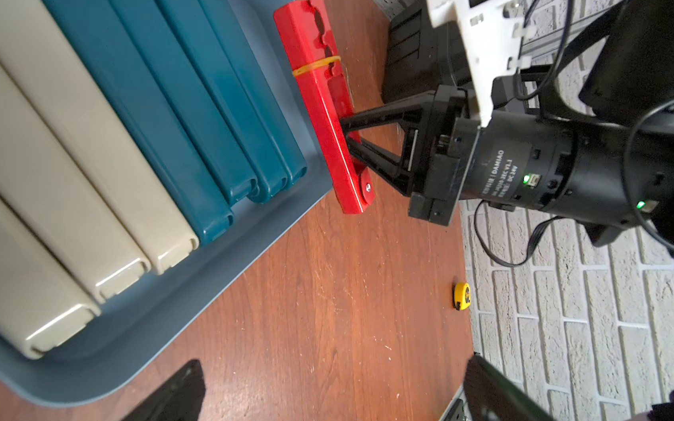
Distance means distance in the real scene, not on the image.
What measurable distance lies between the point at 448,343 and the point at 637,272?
0.42m

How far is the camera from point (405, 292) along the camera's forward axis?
44.5 cm

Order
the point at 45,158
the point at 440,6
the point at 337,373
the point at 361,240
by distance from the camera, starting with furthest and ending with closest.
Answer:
the point at 361,240 > the point at 337,373 > the point at 440,6 > the point at 45,158

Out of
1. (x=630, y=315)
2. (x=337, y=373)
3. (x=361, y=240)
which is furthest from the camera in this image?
(x=630, y=315)

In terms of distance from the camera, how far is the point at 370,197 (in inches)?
9.35

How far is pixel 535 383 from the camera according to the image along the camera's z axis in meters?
0.67

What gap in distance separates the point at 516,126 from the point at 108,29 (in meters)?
0.24

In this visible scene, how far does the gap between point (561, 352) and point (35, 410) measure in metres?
0.88

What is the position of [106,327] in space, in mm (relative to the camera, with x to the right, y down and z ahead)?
(-132, 63, 153)

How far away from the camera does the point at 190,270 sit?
19.0 centimetres

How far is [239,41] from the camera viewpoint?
0.20 m

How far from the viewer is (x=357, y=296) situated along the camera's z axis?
34.1cm

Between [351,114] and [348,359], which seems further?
[348,359]

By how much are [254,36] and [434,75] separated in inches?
9.96

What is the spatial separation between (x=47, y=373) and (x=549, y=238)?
841 mm

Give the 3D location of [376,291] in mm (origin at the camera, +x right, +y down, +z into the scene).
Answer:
(56, 108, 377)

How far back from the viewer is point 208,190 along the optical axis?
0.17 m

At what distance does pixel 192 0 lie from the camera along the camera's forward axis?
0.18 m

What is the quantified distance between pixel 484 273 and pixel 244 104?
2.492ft

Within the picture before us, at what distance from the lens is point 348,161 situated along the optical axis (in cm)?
21.3

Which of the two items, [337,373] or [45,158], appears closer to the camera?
[45,158]

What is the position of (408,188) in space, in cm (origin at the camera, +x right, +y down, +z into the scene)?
(5.3, -1.5, 19.7)

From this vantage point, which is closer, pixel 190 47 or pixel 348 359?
pixel 190 47
